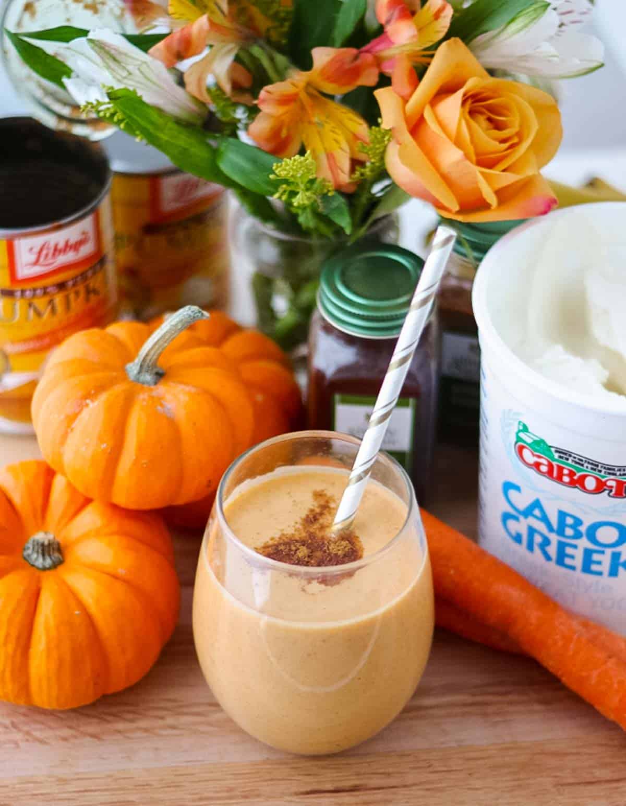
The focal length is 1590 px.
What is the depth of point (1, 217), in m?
0.698
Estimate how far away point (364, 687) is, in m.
0.552
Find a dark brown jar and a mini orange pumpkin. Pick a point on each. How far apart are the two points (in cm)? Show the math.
Dark brown jar: pixel (368, 353), depth ≈ 63.0 cm
Mini orange pumpkin: pixel (160, 407), depth ≈ 61.8 cm
Offset across the image ≈ 8.4 cm
Depth offset = 63.0 - 61.8 = 1.2 cm
Distance = √(offset across the image² + depth offset²) = √(8.4² + 1.2²) = 8.5 cm
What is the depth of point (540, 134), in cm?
59.1
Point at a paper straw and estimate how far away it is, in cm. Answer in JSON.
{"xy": [395, 376], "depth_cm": 55.3}
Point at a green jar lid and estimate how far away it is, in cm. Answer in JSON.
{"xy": [369, 289], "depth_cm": 62.2}
